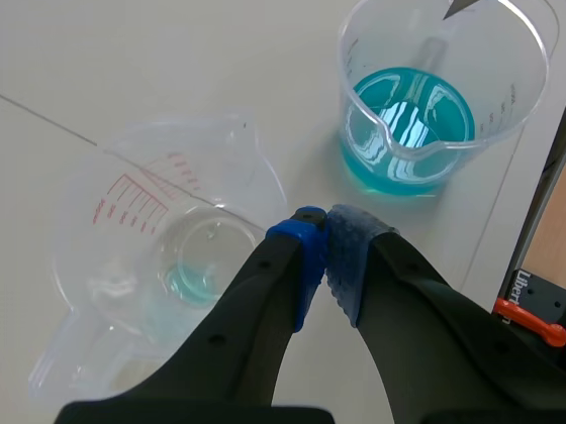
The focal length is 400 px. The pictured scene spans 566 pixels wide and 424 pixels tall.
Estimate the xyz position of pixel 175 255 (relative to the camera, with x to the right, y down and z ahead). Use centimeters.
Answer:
(-6.4, 2.6, 23.7)

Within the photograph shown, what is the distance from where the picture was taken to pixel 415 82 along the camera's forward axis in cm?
24.0

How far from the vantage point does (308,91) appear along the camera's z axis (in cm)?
27.1

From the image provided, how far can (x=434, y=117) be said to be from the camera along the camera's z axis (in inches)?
9.45

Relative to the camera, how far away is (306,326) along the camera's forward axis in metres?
0.225

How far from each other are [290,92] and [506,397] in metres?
0.243

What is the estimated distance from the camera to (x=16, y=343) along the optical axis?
229mm

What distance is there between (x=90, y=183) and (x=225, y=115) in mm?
97

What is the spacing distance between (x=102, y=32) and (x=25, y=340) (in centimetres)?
21.6

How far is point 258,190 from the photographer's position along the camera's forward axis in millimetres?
251

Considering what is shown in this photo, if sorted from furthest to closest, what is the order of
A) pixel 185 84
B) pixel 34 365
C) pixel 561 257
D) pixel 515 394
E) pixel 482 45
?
pixel 561 257
pixel 185 84
pixel 34 365
pixel 482 45
pixel 515 394

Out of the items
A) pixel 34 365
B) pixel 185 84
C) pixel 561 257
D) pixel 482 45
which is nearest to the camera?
pixel 482 45

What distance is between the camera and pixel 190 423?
0.045 m

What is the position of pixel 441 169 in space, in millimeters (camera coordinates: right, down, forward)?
(81, -22, 201)

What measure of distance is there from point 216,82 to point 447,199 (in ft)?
0.564

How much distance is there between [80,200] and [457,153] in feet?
0.723

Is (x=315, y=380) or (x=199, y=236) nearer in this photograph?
(x=315, y=380)

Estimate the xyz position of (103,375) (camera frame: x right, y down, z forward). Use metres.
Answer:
(-0.100, 0.091, 0.221)

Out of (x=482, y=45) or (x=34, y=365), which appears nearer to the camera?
(x=482, y=45)

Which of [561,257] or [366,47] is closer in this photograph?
[366,47]

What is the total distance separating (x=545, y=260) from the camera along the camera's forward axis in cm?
44.1

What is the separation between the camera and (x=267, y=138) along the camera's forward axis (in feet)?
0.859

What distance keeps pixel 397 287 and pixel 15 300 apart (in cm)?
23.9
